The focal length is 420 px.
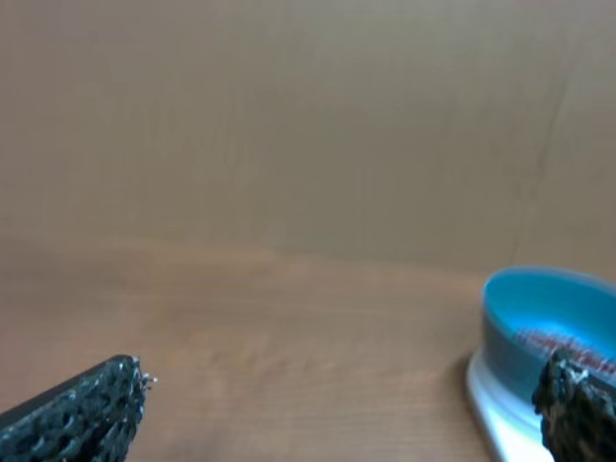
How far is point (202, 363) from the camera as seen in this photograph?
1.309 feet

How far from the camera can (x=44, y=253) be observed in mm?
577

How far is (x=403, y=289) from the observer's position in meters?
0.557

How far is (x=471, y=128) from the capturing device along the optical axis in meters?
0.562

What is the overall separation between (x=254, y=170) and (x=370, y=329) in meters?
0.282

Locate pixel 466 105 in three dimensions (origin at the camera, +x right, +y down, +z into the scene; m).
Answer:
(0.217, -0.171, 0.552)

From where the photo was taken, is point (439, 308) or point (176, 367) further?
point (439, 308)

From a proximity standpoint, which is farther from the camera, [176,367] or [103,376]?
[176,367]

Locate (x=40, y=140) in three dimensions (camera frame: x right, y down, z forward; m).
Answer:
(-0.367, -0.125, 0.608)

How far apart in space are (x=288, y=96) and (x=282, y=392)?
0.376 metres

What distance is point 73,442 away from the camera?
7.9cm

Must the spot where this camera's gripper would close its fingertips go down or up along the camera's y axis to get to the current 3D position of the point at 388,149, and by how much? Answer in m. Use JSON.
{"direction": "up", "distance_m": 0.149}

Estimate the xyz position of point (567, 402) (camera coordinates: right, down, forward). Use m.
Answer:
(0.055, 0.036, 0.082)

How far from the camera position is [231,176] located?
611mm

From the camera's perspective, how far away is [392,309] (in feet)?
1.663

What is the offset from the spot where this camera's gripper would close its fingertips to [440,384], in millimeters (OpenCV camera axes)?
(120, 114, 295)

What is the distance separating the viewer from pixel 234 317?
0.471m

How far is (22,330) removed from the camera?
1.405 feet

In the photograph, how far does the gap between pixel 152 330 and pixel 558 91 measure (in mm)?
586

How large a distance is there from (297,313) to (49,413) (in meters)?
0.422

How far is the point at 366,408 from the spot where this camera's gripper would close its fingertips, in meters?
0.291

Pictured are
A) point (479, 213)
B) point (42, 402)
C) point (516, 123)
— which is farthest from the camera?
point (479, 213)

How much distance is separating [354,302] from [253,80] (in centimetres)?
31.9

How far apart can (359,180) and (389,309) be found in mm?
196

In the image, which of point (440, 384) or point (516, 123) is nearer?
point (440, 384)

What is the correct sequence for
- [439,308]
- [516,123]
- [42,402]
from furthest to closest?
1. [516,123]
2. [439,308]
3. [42,402]

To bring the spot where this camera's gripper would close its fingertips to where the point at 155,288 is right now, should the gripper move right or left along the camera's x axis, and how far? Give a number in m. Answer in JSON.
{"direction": "left", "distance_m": 0.189}
